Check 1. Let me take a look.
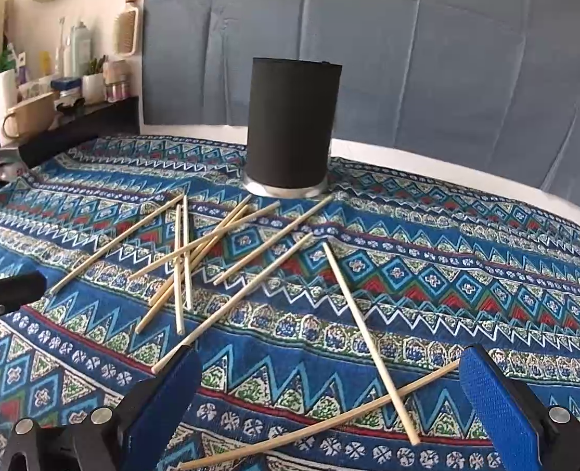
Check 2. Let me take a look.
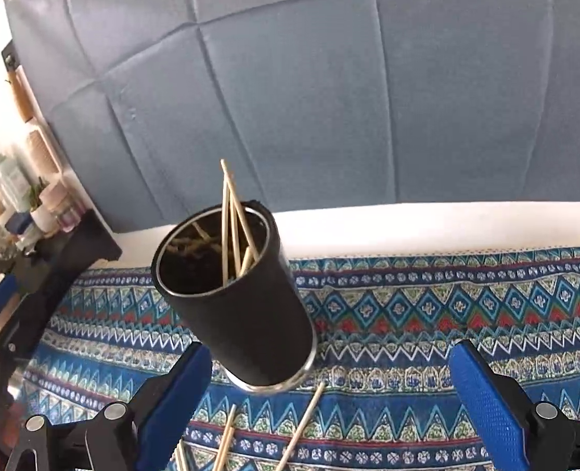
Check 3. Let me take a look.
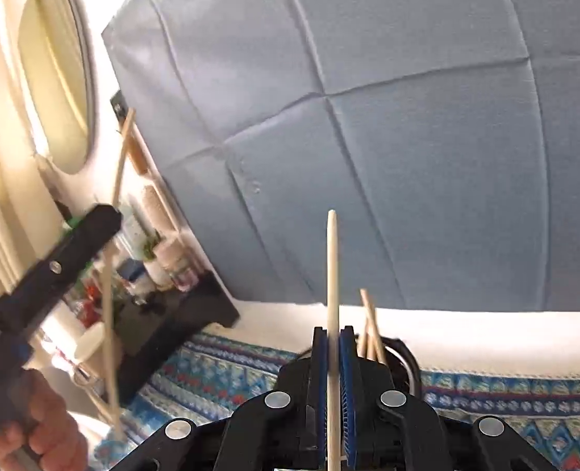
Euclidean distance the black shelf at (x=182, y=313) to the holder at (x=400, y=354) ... 504mm
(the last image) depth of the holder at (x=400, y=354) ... 197mm
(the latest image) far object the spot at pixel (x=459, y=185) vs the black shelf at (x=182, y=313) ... the black shelf at (x=182, y=313)
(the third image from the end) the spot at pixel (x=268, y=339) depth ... 208mm
